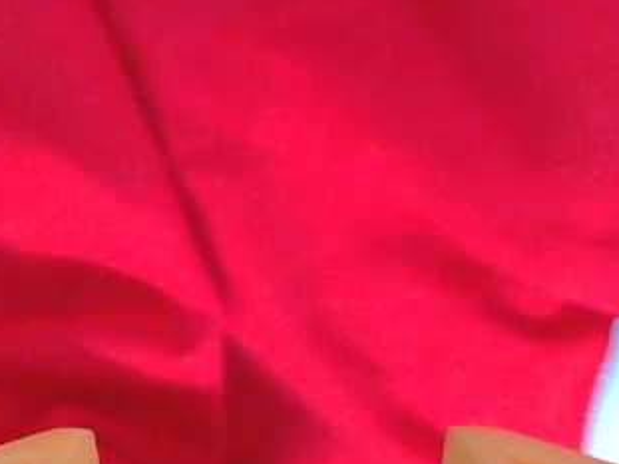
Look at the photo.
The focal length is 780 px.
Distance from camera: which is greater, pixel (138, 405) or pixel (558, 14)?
Pixel (138, 405).
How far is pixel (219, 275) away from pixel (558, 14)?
2.8 inches.
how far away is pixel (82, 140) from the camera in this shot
4.8 inches.
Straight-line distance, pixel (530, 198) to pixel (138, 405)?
3.0 inches.
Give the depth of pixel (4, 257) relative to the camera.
5.2 inches.
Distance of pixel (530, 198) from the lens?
5.2 inches.
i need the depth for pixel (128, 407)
5.5 inches.
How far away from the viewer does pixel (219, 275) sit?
5.5 inches.
